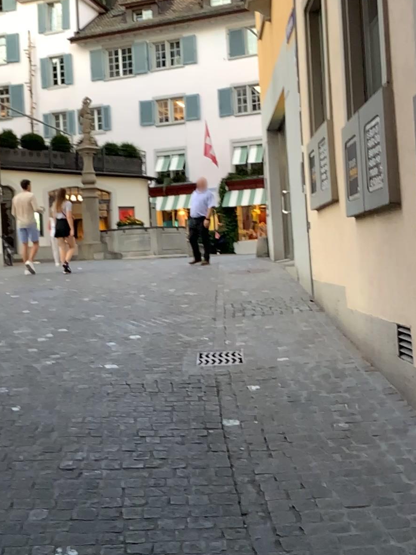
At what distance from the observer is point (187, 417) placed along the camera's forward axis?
4521mm

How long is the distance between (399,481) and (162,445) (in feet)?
4.07

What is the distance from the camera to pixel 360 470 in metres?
3.61

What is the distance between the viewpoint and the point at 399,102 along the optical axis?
162 inches

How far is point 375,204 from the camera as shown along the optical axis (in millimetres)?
4917

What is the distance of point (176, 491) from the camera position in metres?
3.46

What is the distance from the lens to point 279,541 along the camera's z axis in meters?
2.96

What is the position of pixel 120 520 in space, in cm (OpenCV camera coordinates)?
(-36, 100, 316)

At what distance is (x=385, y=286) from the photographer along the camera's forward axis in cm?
492

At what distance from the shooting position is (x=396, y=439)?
4012mm

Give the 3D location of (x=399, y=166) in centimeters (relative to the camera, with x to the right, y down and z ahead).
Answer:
(107, -62, 424)

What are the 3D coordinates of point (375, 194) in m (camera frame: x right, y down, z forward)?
(1.07, -0.54, 4.89)

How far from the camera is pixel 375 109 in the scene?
4.82 meters
